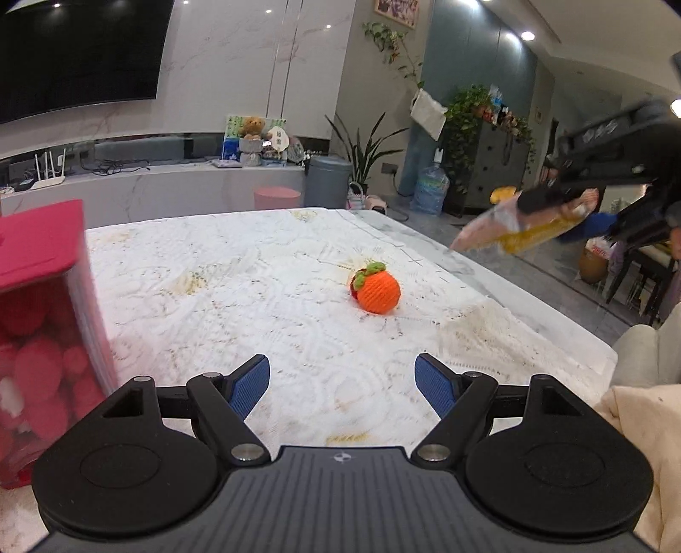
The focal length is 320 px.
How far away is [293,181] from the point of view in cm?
173.8

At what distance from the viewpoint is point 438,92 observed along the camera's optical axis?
226.2 cm

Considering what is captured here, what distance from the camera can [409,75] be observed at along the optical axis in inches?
80.32

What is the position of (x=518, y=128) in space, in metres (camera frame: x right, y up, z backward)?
(1.891, 1.702, -2.716)

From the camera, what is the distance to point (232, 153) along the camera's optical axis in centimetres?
166.5

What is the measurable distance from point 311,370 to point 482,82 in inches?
132.90

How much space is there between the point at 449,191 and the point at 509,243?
2695mm

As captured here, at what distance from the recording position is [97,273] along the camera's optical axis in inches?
10.81

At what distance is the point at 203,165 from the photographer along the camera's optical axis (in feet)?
5.03

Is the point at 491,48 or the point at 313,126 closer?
the point at 313,126

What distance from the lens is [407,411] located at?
0.663 ft

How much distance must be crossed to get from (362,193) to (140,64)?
1.60 meters

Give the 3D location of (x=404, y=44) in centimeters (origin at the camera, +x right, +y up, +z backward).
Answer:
(47.6, 185.6, -187.5)

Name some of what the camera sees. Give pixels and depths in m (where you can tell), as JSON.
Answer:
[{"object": "packet", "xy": [523, 225], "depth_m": 0.186}, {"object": "cream cloth", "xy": [642, 433]}, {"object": "tabletop", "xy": [264, 272], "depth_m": 0.346}]

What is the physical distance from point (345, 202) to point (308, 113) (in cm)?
67.0

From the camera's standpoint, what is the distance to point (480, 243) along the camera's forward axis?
0.729ft

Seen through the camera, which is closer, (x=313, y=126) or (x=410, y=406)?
(x=410, y=406)
